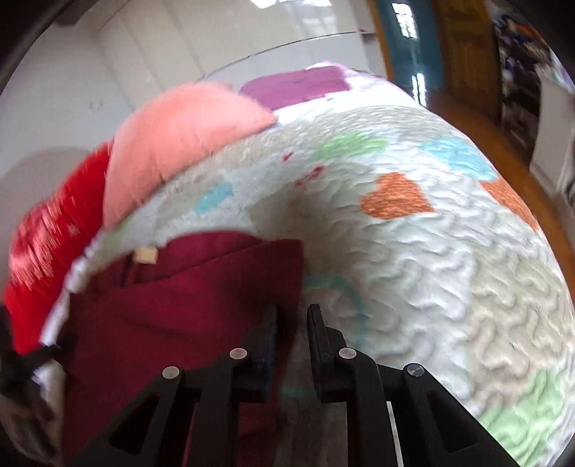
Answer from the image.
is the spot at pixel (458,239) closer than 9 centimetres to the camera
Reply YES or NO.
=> NO
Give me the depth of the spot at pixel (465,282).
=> approx. 9.8 centimetres
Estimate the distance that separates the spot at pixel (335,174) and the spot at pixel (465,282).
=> approx. 15.6 centimetres
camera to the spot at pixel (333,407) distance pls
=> approx. 9.1 centimetres
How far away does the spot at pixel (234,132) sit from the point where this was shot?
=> approx. 36.0 centimetres
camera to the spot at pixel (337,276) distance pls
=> approx. 13.8 centimetres
